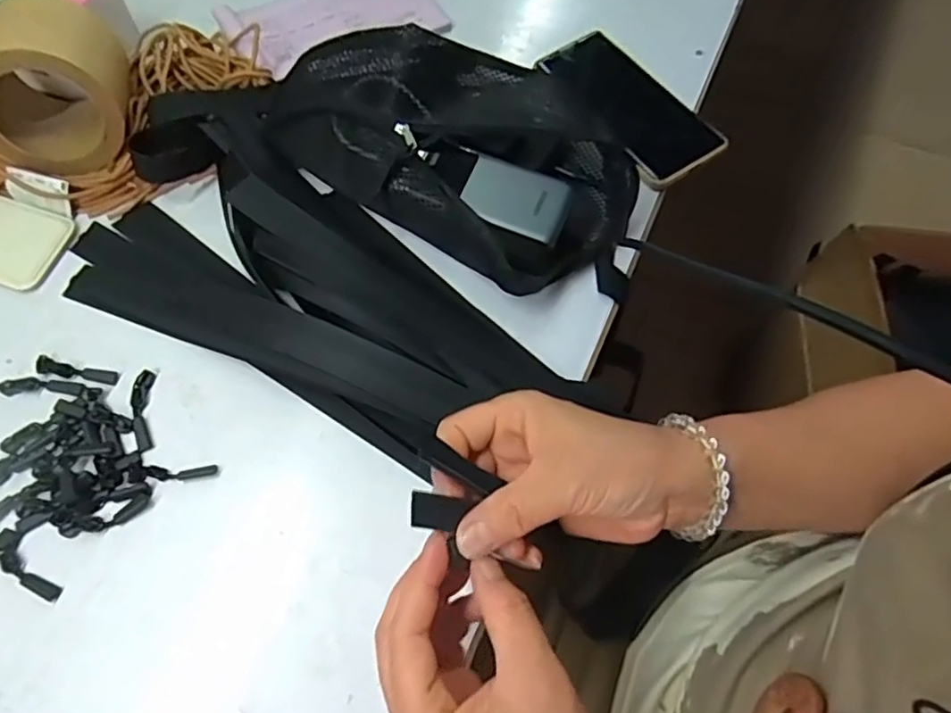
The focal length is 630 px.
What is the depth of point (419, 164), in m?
0.457
